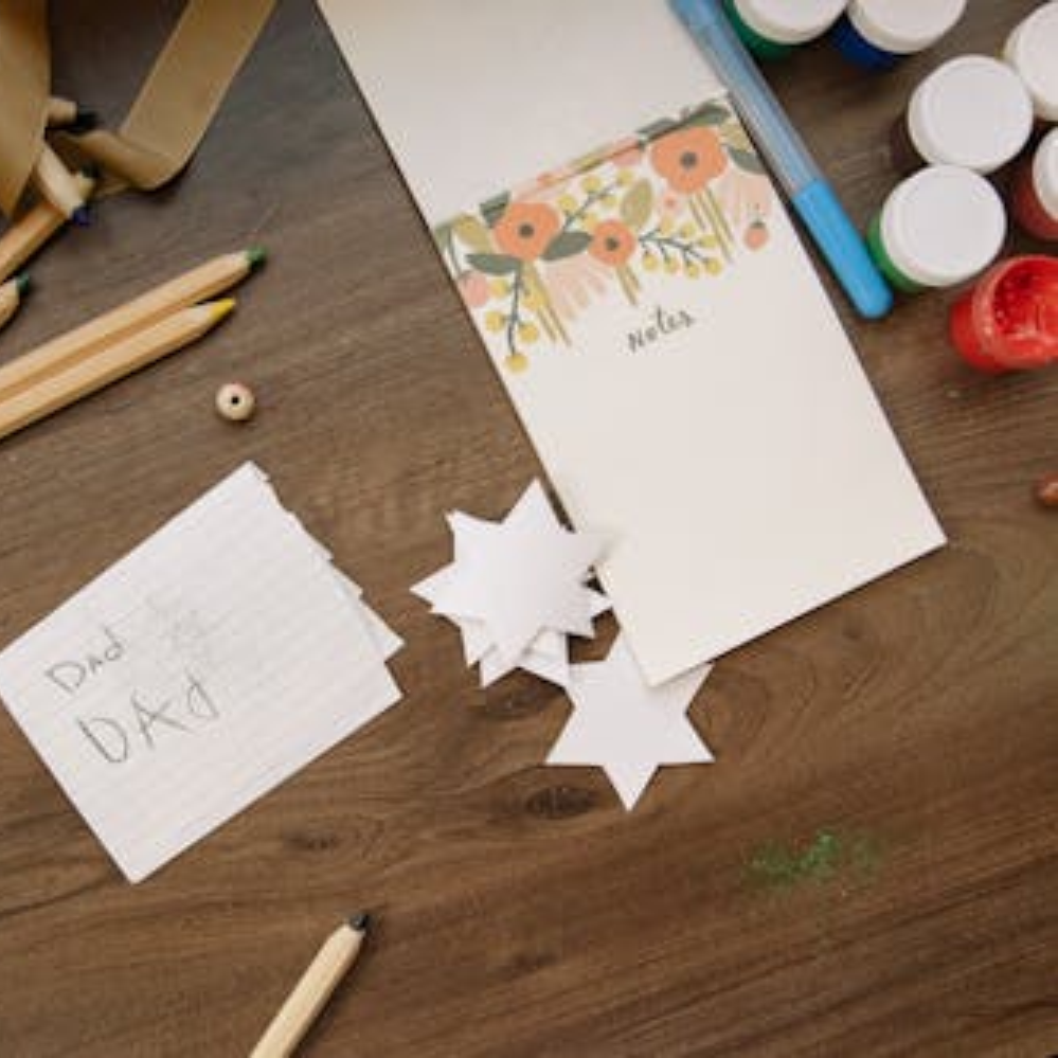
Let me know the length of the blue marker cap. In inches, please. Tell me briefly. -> Best guess, 1.7 inches.
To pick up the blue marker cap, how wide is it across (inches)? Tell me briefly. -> Roughly 0.4 inches.
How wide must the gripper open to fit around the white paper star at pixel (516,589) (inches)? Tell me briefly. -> Around 2.1 inches, I'd say.
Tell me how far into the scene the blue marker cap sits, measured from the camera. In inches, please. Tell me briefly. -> It's about 23.0 inches away.
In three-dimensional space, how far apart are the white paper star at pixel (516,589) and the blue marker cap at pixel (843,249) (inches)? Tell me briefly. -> Best guess: 5.5 inches.
